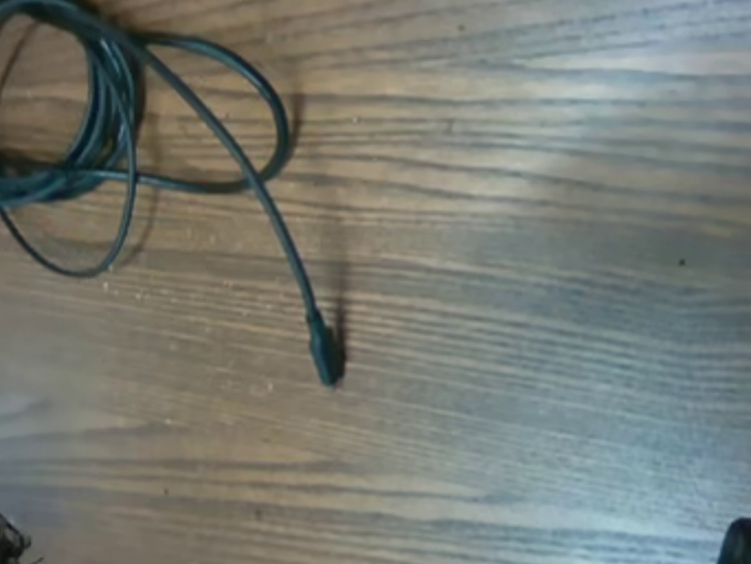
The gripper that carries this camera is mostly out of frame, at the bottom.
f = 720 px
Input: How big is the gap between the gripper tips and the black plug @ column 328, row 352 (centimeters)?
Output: 19.9 cm
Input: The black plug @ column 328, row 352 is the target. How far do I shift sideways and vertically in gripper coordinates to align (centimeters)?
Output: 2.0 cm to the left, 7.3 cm down
